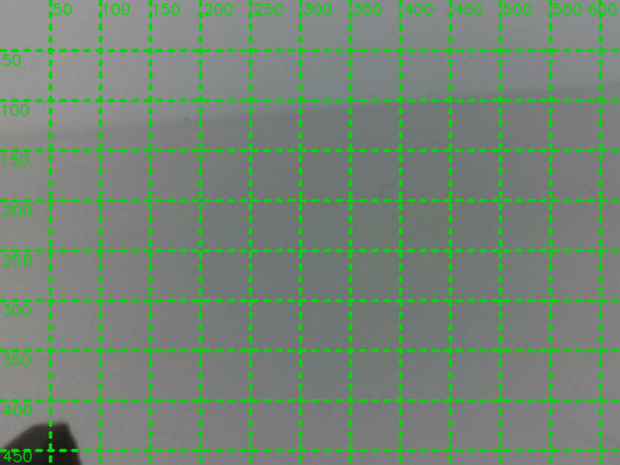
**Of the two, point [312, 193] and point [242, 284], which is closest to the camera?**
Point [242, 284].

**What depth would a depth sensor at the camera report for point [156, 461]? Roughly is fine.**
36 centimeters.

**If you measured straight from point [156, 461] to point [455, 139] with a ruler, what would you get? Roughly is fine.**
33 centimeters.

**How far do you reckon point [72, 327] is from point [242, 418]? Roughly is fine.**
11 centimeters.

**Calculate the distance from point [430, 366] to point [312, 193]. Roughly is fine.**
18 centimeters.

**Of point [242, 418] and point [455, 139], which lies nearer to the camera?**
Point [242, 418].

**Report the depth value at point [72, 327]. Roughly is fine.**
44 centimeters.

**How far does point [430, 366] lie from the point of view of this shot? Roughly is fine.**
40 centimeters.

